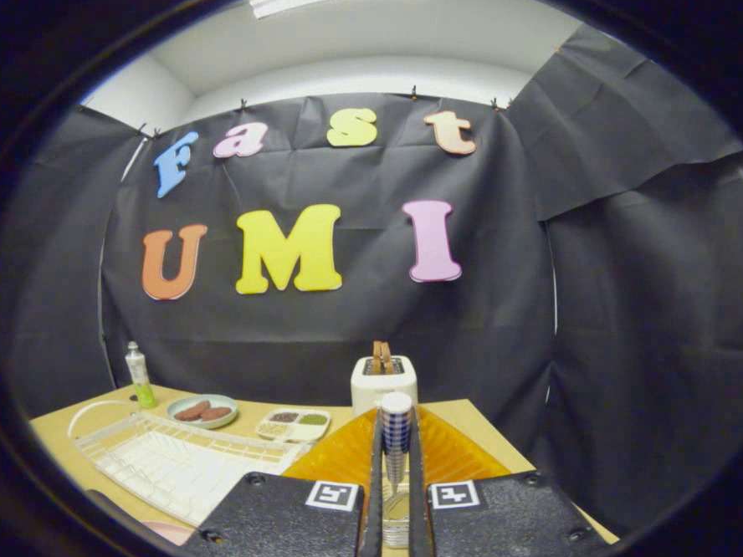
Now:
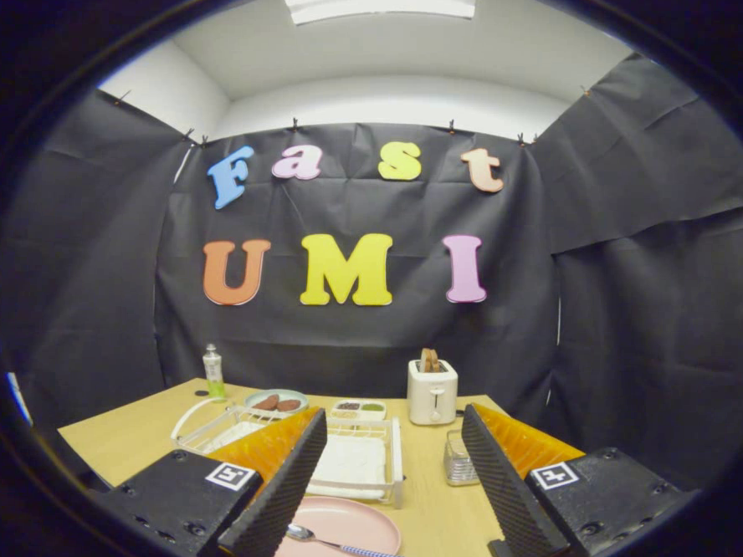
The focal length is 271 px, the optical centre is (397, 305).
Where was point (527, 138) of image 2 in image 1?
[501, 103]
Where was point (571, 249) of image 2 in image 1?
[563, 213]
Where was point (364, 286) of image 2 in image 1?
[307, 267]
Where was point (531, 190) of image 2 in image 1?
[510, 153]
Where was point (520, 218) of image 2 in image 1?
[499, 183]
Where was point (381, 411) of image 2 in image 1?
[322, 424]
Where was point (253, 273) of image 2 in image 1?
[188, 261]
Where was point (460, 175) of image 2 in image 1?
[424, 137]
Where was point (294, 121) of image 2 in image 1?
[243, 102]
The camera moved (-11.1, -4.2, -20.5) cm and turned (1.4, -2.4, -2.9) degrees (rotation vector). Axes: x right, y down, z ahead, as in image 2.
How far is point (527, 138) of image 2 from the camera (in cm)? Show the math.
Same point in image 1: (501, 103)
Lens distortion: too large to triangulate
Depth by eye: about 110.4 cm
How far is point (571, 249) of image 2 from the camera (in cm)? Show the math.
Same point in image 1: (563, 213)
Lens distortion: too large to triangulate
Depth by eye: about 90.0 cm
